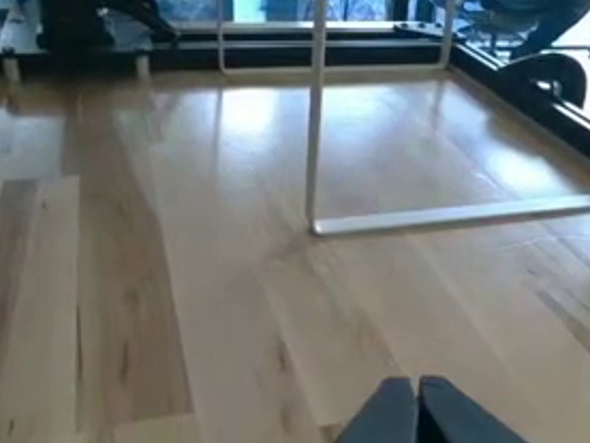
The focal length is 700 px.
The depth of pixel (122, 135) is 517 mm.
Looking through the camera, pixel (537, 371) is about 295 mm away.
Comparing how far pixel (65, 153) and pixel (219, 422) are from the camera, the nearer is pixel (219, 422).
